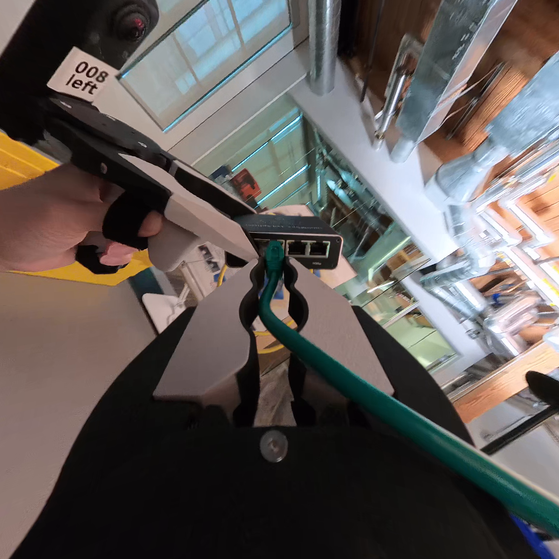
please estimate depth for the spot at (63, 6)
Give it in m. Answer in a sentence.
The camera is separated from the spot at (63, 6) by 0.12 metres.
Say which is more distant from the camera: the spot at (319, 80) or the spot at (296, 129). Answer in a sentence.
As for the spot at (319, 80) and the spot at (296, 129), the farther away is the spot at (296, 129).
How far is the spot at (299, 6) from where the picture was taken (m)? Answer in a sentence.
The distance between the lens and the spot at (299, 6) is 2.75 metres.
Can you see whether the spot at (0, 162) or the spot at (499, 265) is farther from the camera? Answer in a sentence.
Of the spot at (0, 162) and the spot at (499, 265), the more distant from the viewpoint is the spot at (499, 265).
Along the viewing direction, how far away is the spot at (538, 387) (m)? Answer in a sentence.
Looking through the camera, the spot at (538, 387) is about 1.49 metres away.
